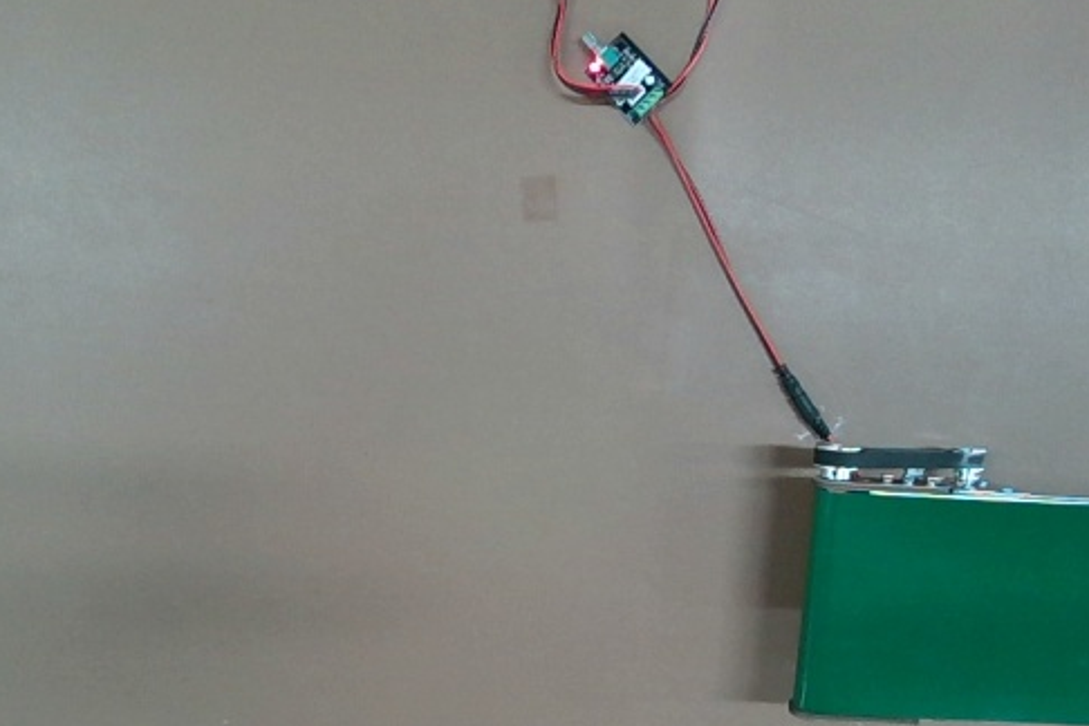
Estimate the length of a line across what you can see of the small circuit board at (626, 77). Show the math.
Actual size ~ 6.6 cm
Edge pixels: (584, 35), (656, 107)
Apparent size = sqrt((656 - 584)**2 + (107 - 35)**2) = 102 px
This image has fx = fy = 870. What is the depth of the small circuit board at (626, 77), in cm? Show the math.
Distance from the camera = focal length * actual size / apparent size = 870 * 6.6 / 102 = 56.3 cm
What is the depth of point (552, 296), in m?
0.594
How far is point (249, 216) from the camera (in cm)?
58.6
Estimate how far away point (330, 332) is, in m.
0.598
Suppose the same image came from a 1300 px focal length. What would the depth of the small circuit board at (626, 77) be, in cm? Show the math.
Distance from the camera = focal length * actual size / apparent size = 1300 * 6.6 / 102 = 84.1 cm
